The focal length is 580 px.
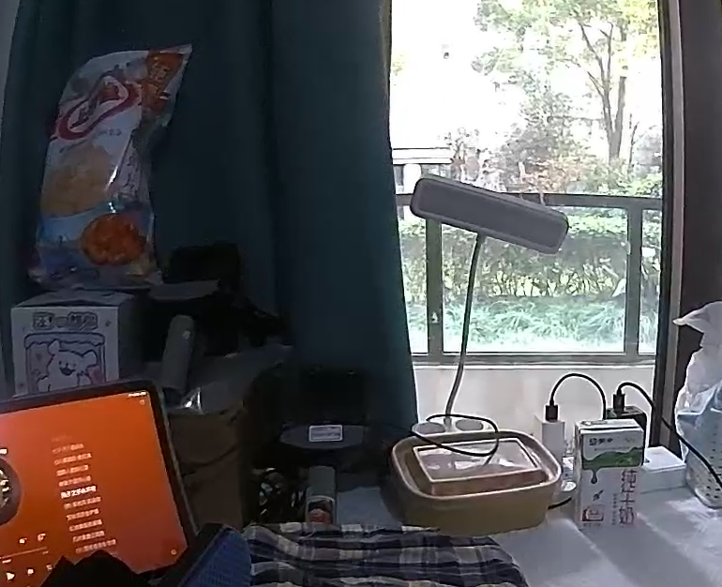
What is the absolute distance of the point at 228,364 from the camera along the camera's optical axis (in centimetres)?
59.5

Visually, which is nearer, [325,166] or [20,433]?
[20,433]

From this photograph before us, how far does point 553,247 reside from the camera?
54.5 cm

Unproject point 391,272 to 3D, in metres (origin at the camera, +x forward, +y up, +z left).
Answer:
(0.591, 0.022, -0.031)

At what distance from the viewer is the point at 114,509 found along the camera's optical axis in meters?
0.438

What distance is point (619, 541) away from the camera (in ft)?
1.563

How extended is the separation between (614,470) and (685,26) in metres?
0.552

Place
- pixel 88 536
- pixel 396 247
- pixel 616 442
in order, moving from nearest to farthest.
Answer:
pixel 88 536, pixel 616 442, pixel 396 247

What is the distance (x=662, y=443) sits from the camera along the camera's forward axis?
657 millimetres

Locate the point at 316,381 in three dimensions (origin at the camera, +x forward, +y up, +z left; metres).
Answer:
(0.612, -0.092, 0.049)

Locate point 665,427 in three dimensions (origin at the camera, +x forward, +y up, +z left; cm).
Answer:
(65.7, -17.1, -39.3)

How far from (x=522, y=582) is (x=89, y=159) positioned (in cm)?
61.7

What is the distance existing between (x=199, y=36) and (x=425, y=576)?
647 mm

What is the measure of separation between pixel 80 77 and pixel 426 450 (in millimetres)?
633

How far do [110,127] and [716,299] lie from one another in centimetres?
76.4

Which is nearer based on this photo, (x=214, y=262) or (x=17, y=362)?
(x=17, y=362)

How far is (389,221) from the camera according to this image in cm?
57.6

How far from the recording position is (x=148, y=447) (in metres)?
0.473

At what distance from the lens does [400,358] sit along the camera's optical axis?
622 millimetres

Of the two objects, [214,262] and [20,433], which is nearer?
[20,433]

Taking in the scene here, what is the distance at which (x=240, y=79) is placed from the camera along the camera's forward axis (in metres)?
0.622

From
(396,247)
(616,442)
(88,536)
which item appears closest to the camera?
(88,536)

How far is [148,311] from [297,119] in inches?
9.87
